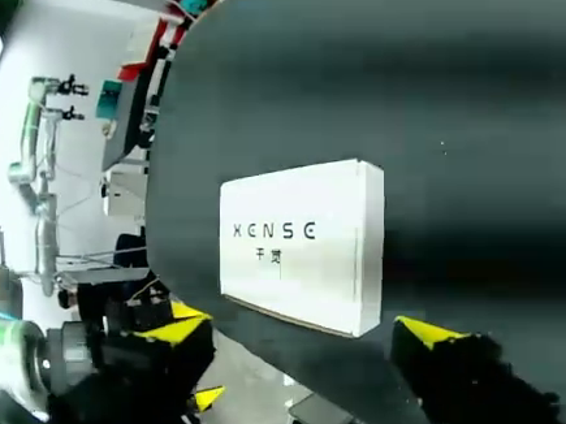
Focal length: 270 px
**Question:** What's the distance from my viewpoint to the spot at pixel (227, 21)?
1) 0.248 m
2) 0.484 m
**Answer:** 2

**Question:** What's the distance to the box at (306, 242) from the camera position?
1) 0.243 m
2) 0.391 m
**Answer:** 1

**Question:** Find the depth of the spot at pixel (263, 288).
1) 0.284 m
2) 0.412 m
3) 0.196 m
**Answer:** 1

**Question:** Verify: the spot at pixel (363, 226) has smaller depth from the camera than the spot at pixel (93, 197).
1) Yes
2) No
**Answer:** 1

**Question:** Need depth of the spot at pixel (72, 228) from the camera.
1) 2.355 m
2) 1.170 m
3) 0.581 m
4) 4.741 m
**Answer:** 1

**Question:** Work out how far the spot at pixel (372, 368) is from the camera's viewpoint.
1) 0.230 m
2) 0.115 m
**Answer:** 1

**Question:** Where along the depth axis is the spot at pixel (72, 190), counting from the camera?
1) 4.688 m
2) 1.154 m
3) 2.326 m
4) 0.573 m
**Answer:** 3

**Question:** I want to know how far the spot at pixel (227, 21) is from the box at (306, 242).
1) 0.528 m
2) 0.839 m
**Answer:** 1

